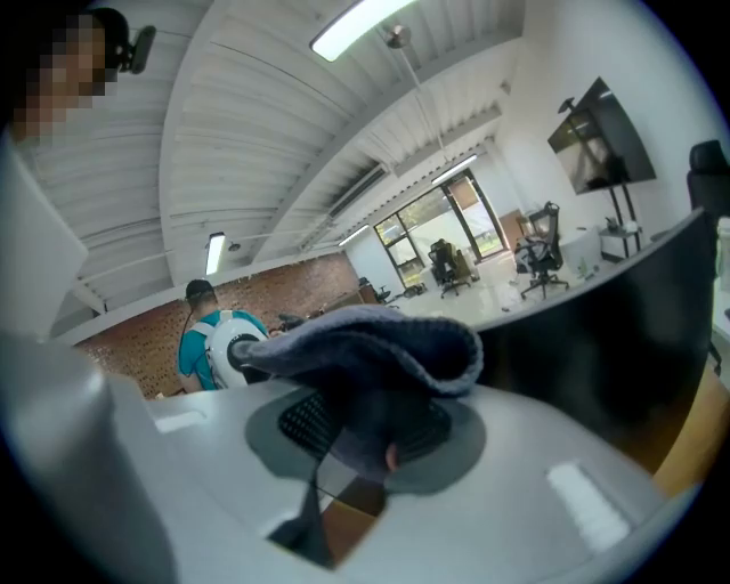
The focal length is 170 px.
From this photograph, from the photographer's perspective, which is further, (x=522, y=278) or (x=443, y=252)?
(x=443, y=252)

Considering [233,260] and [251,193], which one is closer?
[251,193]

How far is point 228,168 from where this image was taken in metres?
1.278

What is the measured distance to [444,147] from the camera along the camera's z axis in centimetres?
245.6

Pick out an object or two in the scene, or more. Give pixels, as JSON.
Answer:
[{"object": "close cloth", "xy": [365, 355]}]

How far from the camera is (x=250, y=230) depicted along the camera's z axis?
2622 millimetres

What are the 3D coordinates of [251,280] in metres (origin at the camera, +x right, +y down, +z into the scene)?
(-2.593, -0.148, 3.418)

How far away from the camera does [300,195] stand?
2.195m

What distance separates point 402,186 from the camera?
414.1cm

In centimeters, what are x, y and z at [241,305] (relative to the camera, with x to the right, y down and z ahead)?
(-261.8, 38.6, 308.6)

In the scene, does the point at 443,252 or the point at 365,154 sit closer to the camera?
the point at 365,154

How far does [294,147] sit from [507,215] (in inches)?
181.83

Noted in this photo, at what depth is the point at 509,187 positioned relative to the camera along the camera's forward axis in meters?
3.006

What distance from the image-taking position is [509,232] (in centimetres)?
341.4

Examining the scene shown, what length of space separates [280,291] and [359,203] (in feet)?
8.803

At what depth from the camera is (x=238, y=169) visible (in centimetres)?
137.9

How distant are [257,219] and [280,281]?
1783 millimetres

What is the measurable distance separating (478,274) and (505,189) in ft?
7.466
